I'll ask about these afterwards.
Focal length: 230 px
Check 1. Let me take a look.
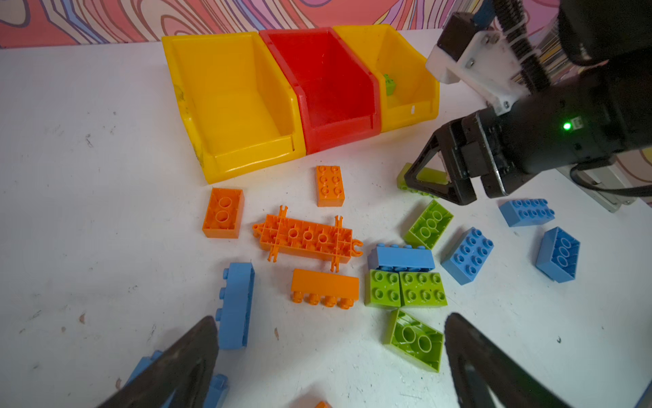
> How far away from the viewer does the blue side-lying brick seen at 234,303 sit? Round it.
Somewhere near 8 inches.
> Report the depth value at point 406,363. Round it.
It's roughly 9 inches from the lens.
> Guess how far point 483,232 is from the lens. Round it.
It's about 12 inches away.
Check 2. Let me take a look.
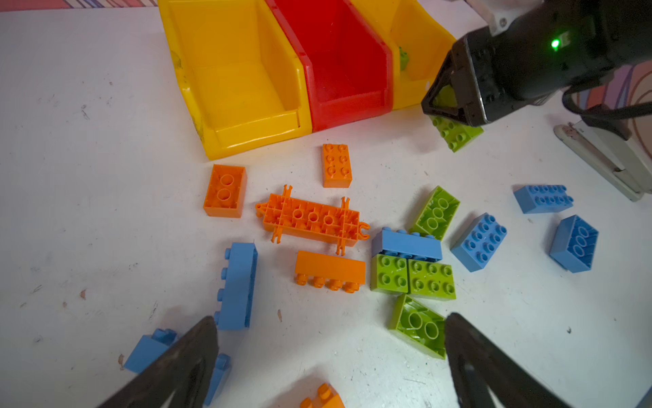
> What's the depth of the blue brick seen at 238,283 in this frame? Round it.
Close to 7 inches.
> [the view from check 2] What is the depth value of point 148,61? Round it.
About 13 inches.
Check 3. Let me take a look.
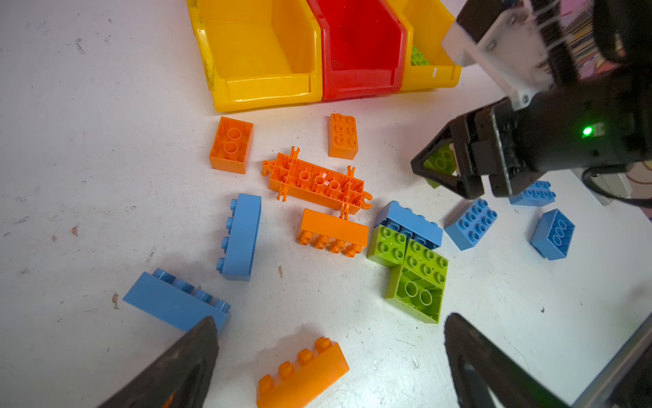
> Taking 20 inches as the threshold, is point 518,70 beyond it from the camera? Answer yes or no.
no
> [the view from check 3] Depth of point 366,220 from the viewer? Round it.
It's roughly 10 inches from the lens.
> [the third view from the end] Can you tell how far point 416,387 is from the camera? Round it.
The camera is 8 inches from point 416,387.
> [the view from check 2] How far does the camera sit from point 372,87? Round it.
The depth is 13 inches.
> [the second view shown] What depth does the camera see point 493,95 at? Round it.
That's 7 inches.
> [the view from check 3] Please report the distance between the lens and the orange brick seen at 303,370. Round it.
Depth: 6 inches.
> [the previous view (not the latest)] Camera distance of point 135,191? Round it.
9 inches.
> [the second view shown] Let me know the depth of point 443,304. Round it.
That's 10 inches.
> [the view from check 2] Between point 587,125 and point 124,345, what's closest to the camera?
I'd say point 124,345.
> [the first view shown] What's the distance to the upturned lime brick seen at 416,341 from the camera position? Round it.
Around 9 inches.
